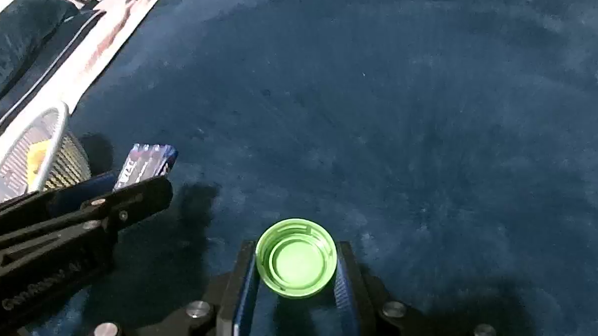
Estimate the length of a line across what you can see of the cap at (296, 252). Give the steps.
Physical span ≈ 3.3 cm
Opposite edges: (293, 218), (300, 298)
Apparent span = √((300 - 293)² + (298 - 218)²) = 80 px
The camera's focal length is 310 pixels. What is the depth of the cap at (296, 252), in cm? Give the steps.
Distance from the camera = focal length × physical span / apparent span = 310 × 3.3 / 80 = 12.8 cm
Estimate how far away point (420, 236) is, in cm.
14.5
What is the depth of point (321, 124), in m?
0.210
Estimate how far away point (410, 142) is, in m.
0.177
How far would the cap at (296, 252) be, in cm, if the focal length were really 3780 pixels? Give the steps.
Distance from the camera = focal length × physical span / apparent span = 3780 × 3.3 / 80 = 155.9 cm
